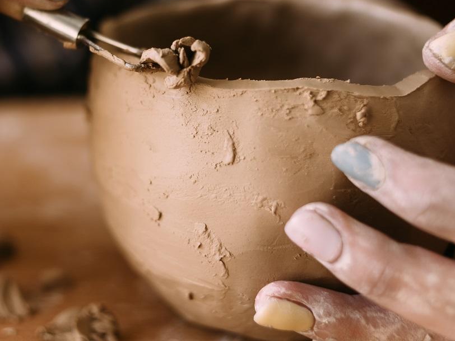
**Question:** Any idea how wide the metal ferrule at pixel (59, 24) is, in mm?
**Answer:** Roughly 7 mm.

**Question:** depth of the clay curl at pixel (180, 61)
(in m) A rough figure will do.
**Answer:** Somewhere near 0.20 m.

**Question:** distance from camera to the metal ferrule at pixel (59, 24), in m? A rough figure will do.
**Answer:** 0.22 m.

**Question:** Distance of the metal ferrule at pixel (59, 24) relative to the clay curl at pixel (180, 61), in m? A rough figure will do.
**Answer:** 0.04 m or so.

